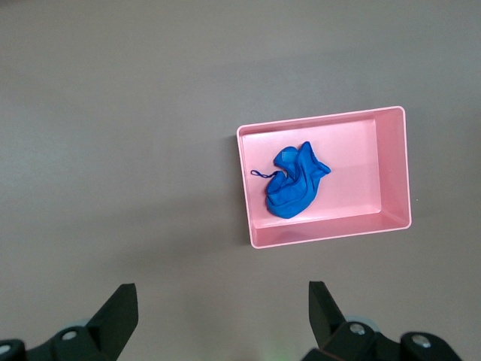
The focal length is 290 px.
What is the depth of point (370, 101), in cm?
63.9
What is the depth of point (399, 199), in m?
0.60
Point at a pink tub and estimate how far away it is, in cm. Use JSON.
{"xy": [391, 169], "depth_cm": 61.7}
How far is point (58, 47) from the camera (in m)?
0.62
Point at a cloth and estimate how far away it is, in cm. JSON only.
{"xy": [294, 183], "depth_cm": 63.2}
